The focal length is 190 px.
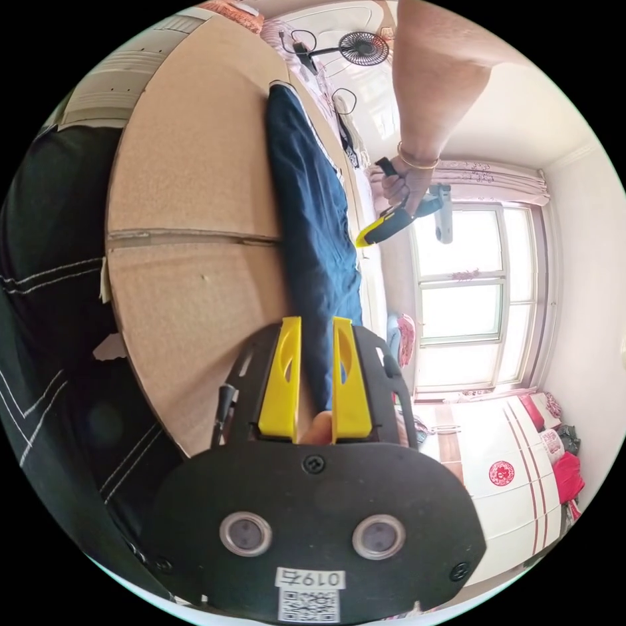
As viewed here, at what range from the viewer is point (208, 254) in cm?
15.6

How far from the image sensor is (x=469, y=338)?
10.009 feet

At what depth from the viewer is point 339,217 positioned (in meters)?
0.444

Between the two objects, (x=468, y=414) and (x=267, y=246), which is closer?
(x=267, y=246)

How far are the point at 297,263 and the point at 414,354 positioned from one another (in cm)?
394.4

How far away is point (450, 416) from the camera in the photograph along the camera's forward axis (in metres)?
2.643

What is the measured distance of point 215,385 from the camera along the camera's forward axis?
0.153 m

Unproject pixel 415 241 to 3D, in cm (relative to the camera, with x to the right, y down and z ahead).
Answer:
(192.3, -136.8, 306.3)

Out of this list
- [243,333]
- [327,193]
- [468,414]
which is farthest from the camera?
[468,414]

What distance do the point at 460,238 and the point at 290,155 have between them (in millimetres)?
4128

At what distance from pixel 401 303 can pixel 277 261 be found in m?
3.560

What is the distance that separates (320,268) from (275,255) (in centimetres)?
6.7

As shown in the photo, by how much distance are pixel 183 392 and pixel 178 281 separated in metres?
0.092

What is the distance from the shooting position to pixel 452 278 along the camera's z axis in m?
3.032

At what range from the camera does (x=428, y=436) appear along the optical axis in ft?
8.043

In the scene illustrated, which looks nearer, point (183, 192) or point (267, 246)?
point (183, 192)

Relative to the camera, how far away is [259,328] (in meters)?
0.217

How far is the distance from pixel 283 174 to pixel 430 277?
3822 mm

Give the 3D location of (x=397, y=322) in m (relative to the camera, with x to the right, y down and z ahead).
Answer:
(1.371, 0.142, 2.832)

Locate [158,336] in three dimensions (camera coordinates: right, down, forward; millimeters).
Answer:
(-116, 16, 110)

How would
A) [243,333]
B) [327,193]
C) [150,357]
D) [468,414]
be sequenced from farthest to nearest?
[468,414] > [327,193] > [243,333] > [150,357]

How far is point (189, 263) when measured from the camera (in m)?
0.138

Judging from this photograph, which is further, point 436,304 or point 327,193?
point 436,304
